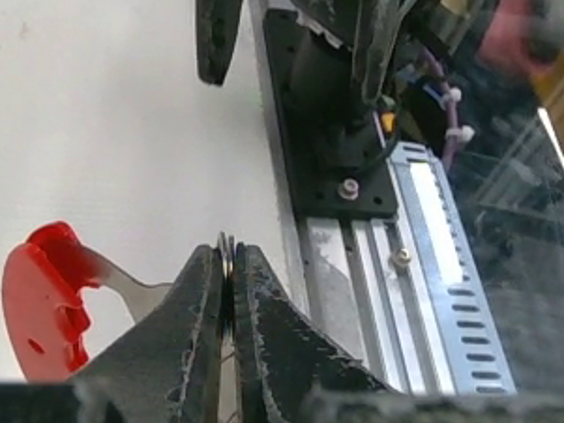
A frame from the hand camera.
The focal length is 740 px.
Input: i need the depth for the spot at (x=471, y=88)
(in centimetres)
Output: about 59.6 cm
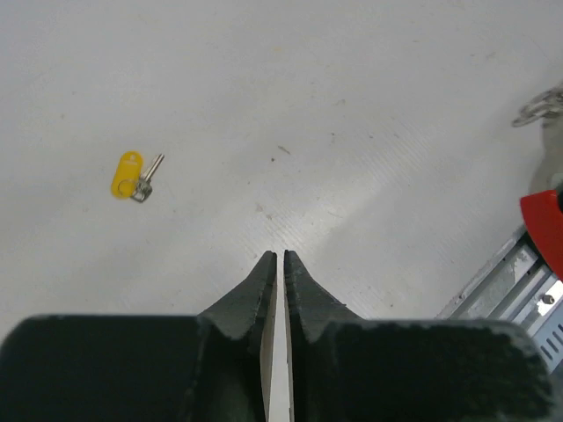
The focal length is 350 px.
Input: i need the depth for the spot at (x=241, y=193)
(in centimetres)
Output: about 34.6 cm
